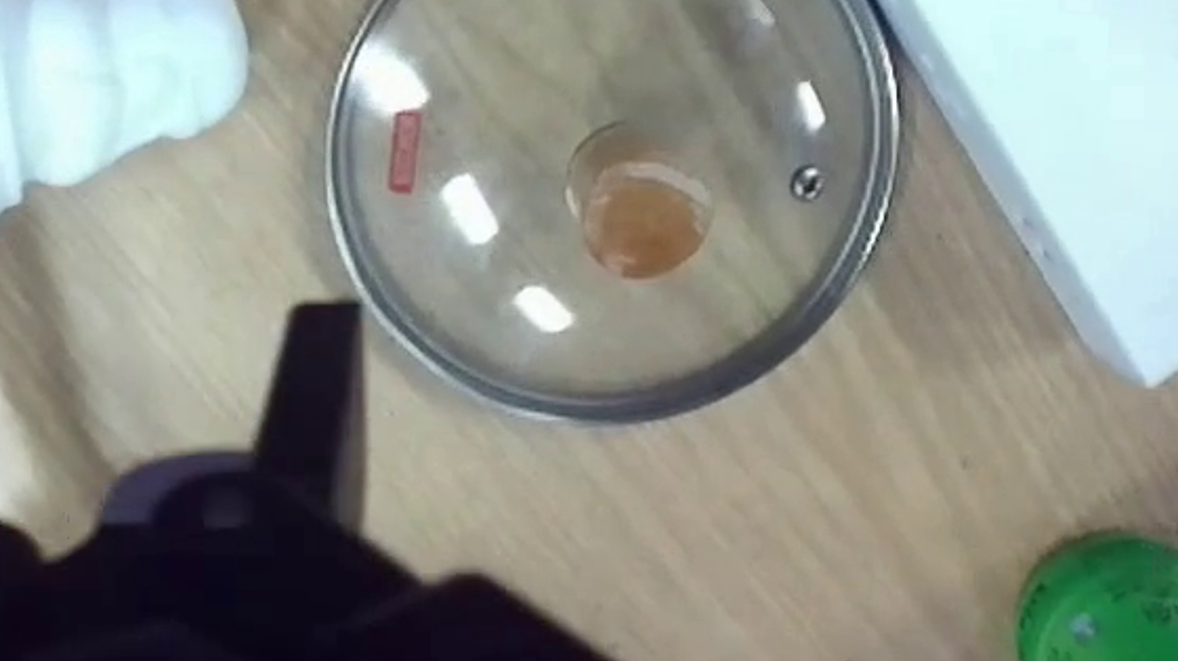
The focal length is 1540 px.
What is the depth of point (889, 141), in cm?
47.3
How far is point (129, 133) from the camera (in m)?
0.410
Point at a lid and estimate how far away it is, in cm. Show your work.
Location: (614, 114)
Edges: (328, 144), (895, 144)
Size in the image = 895 − 328 = 567 px
Real size ≈ 17.4 cm
Depth = focal length × real size / size in the image = 1540 × 17.4 / 567 = 47.3 cm
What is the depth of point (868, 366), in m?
0.507
